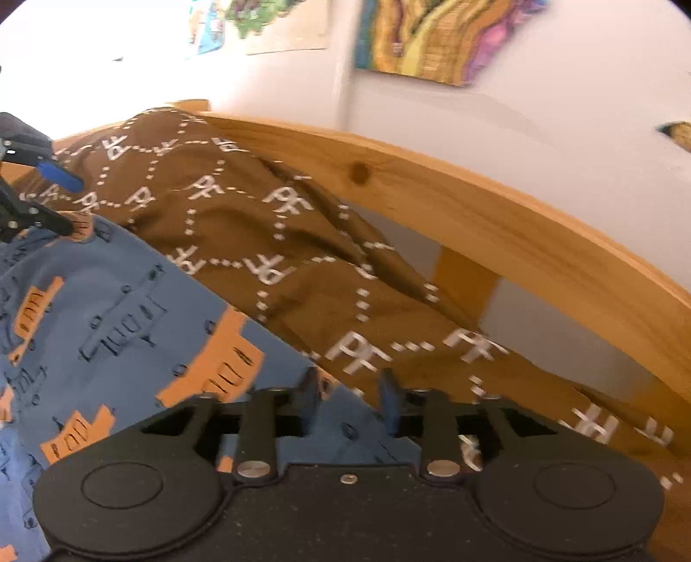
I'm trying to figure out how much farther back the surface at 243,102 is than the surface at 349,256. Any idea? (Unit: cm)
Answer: About 15.4 cm.
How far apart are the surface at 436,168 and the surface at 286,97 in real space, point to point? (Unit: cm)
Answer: About 25.1 cm.
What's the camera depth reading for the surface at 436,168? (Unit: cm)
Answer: About 19.3 cm.
